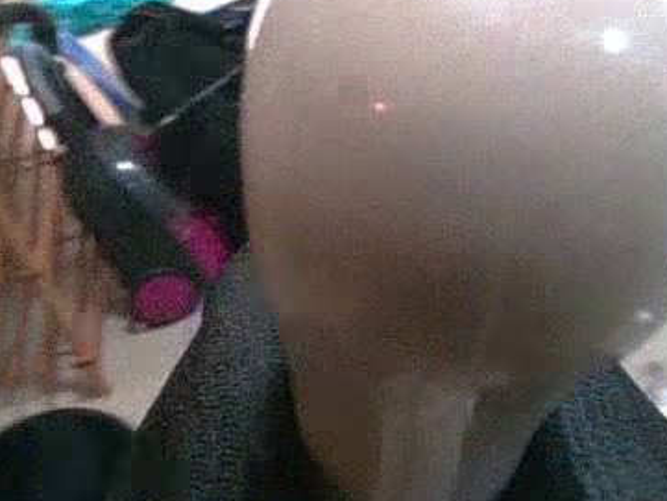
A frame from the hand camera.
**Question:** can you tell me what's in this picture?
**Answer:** a big, smooth, greyish-brown rounded shape fills much of the view in front of dark textured material, with a blurry jumble of black, magenta and brown things on the left.

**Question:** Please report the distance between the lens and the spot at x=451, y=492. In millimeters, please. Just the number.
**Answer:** 62

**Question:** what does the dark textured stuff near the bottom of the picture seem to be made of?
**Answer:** it looks like some kind of woven or knitted fabric.

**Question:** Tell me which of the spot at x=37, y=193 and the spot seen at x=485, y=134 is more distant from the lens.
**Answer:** spot at x=37, y=193

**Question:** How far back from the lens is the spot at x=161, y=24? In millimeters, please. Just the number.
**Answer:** 1070

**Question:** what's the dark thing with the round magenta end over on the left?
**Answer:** it looks like a black cylinder-shaped object, maybe a handle of some sort, but it's too blurry to say exactly what it is.

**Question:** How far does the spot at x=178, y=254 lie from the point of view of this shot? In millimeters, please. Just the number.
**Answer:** 1047

